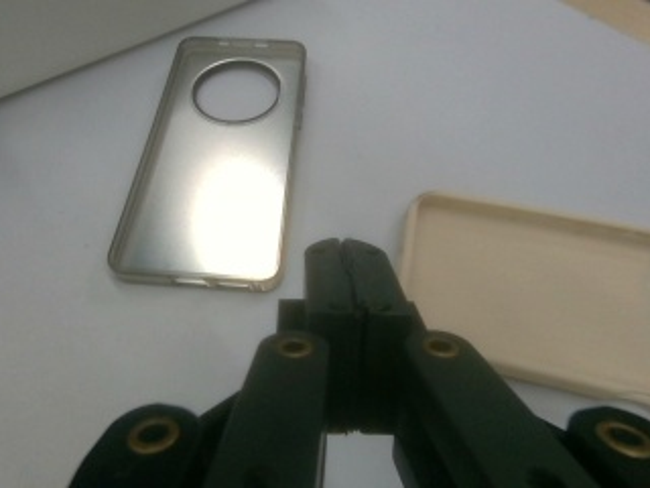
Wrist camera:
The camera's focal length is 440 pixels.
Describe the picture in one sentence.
A closed black gripper points over a white surface with a translucent phone case with a round cutout on the left and a shallow beige tray-like object on the right.

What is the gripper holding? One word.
Nothing

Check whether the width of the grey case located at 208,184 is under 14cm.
yes

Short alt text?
Black gripper above phone case and beige tray

